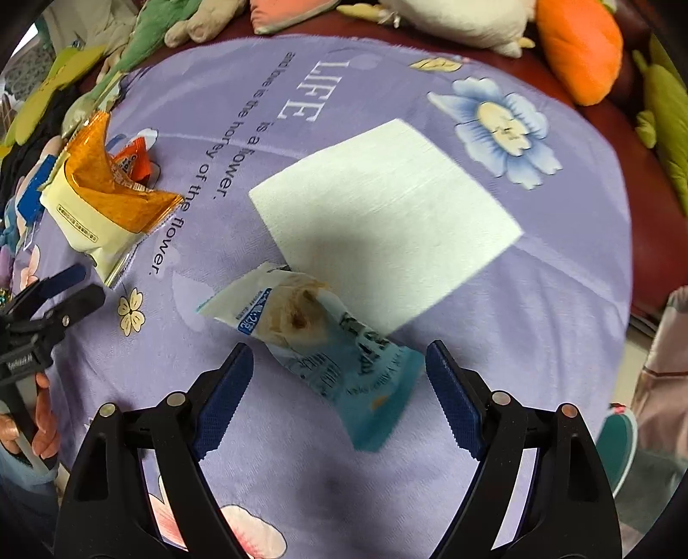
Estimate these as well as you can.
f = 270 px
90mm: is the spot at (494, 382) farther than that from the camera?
Yes
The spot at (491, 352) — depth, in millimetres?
137
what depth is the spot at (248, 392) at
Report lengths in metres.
0.147
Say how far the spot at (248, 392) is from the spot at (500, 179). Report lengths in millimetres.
233
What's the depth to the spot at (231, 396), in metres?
0.090
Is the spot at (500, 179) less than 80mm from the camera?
No
